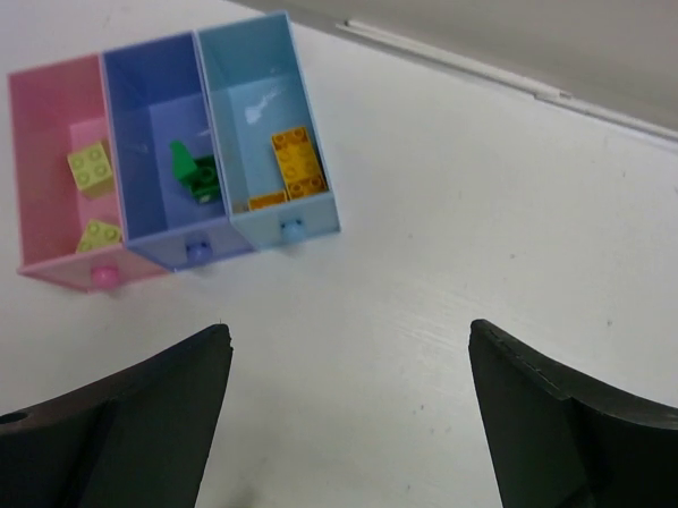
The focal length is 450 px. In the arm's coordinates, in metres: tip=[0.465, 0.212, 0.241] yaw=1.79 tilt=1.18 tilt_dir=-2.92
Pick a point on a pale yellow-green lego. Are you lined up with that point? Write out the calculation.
Pale yellow-green lego: pixel (89, 163)
Spot straight below the gripper: (364, 382)
Error right in the image ~ -0.231 m
Error up in the image ~ 0.180 m
Image right, in the arm's axes = (cos(yaw), sin(yaw)) = (cos(1.79), sin(1.79)) = (-0.217, 0.976)
Image up, in the arm's axes = (-sin(yaw), cos(yaw)) = (-0.976, -0.217)
Move = error right * image right + error up * image up = -0.231 * (-0.217, 0.976) + 0.180 * (-0.976, -0.217) = (-0.126, -0.265) m
New position = tip + move = (0.465, 0.212) + (-0.126, -0.265) = (0.339, -0.053) m
Distance to move = sqrt((-0.126)**2 + (-0.265)**2) = 0.293 m
Lined up (within 0.02 m)? 0.293 >= 0.02, so no
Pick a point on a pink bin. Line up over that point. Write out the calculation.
Pink bin: pixel (57, 99)
Spot straight below the gripper: (364, 382)
Error right in the image ~ -0.256 m
Error up in the image ~ 0.230 m
Image right, in the arm's axes = (cos(yaw), sin(yaw)) = (cos(1.79), sin(1.79)) = (-0.217, 0.976)
Image up, in the arm's axes = (-sin(yaw), cos(yaw)) = (-0.976, -0.217)
Move = error right * image right + error up * image up = -0.256 * (-0.217, 0.976) + 0.230 * (-0.976, -0.217) = (-0.169, -0.300) m
New position = tip + move = (0.465, 0.212) + (-0.169, -0.300) = (0.296, -0.088) m
Distance to move = sqrt((-0.169)**2 + (-0.300)**2) = 0.344 m
Already lined up (within 0.02 m)? 0.344 >= 0.02, so no
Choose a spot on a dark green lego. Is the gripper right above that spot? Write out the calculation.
Dark green lego: pixel (195, 175)
Spot straight below the gripper: (364, 382)
Error right in the image ~ -0.132 m
Error up in the image ~ 0.158 m
Image right, in the arm's axes = (cos(yaw), sin(yaw)) = (cos(1.79), sin(1.79)) = (-0.217, 0.976)
Image up, in the arm's axes = (-sin(yaw), cos(yaw)) = (-0.976, -0.217)
Move = error right * image right + error up * image up = -0.132 * (-0.217, 0.976) + 0.158 * (-0.976, -0.217) = (-0.126, -0.163) m
New position = tip + move = (0.465, 0.212) + (-0.126, -0.163) = (0.339, 0.049) m
Distance to move = sqrt((-0.126)**2 + (-0.163)**2) = 0.206 m
Lined up (within 0.02 m)? 0.206 >= 0.02, so no
